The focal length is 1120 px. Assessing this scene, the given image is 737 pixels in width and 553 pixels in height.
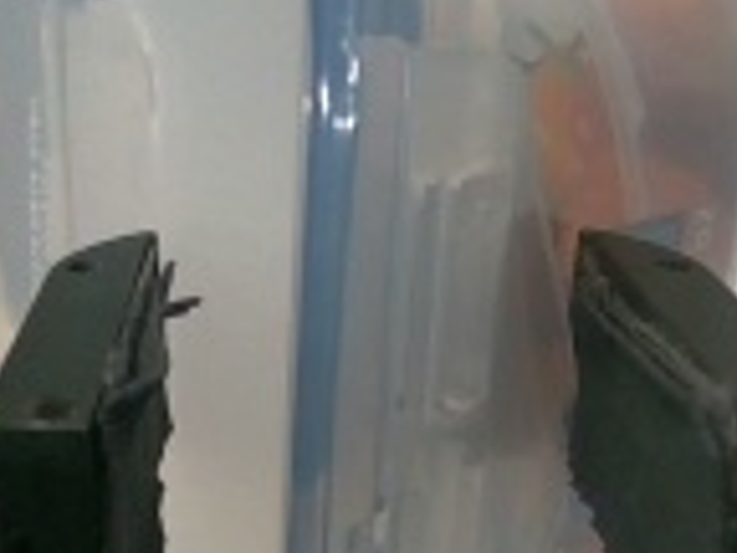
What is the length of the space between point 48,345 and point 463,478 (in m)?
0.039

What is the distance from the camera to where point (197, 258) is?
11.3 cm

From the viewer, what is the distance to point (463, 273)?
0.092 meters

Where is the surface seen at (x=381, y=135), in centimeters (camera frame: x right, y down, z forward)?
(0.1, -1.1, 8.5)

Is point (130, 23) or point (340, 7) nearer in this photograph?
point (340, 7)

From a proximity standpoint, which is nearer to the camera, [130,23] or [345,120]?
[345,120]

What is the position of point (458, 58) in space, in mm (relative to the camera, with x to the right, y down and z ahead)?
(7, -17, 86)

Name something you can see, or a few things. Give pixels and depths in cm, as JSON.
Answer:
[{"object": "container", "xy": [319, 238], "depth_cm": 8.7}]

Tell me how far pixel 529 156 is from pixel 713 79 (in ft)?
0.133

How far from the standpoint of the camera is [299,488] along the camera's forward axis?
9.4 cm

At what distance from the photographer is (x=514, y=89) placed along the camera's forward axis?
93mm

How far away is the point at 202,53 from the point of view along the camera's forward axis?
0.348 feet

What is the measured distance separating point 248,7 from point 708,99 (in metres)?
0.057

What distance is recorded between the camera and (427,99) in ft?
0.281

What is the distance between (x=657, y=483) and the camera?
87 millimetres

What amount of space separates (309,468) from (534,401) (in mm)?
24

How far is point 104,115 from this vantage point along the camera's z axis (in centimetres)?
13.6
